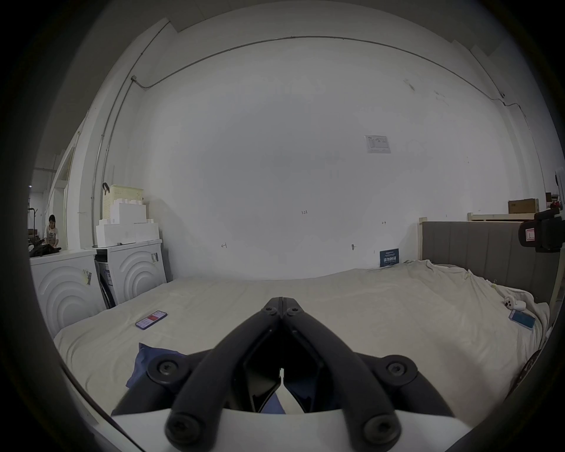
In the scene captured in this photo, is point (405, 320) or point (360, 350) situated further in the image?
point (405, 320)

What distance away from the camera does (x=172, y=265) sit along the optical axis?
133.3 cm

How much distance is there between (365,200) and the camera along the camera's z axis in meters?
1.147

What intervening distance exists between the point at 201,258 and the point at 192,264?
11.6 centimetres

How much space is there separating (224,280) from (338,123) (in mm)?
1538

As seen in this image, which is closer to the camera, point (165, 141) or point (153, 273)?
point (153, 273)

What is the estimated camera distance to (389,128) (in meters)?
1.097

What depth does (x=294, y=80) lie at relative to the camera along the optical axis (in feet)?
3.811

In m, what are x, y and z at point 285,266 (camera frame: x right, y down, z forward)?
(0.021, 0.299, 1.215)

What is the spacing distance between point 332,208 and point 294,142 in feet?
1.922

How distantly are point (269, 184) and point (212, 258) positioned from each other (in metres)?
0.751

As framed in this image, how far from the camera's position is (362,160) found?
1.138 m

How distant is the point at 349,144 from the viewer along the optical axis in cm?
114.3

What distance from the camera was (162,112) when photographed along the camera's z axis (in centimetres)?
132.0

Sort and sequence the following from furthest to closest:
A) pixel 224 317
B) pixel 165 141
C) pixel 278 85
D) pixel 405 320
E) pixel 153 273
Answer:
pixel 165 141
pixel 278 85
pixel 153 273
pixel 224 317
pixel 405 320

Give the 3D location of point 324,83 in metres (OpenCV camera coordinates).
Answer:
(0.379, -1.325, 1.136)

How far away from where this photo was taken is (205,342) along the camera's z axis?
0.443 metres

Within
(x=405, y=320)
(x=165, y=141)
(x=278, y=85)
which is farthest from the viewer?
(x=165, y=141)

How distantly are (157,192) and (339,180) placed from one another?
66.09 inches

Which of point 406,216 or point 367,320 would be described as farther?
point 406,216

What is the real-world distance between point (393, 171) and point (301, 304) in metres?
1.206

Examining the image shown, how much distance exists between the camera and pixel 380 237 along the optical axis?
44.85 inches

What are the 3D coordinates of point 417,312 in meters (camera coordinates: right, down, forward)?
(0.511, 0.329, 0.441)
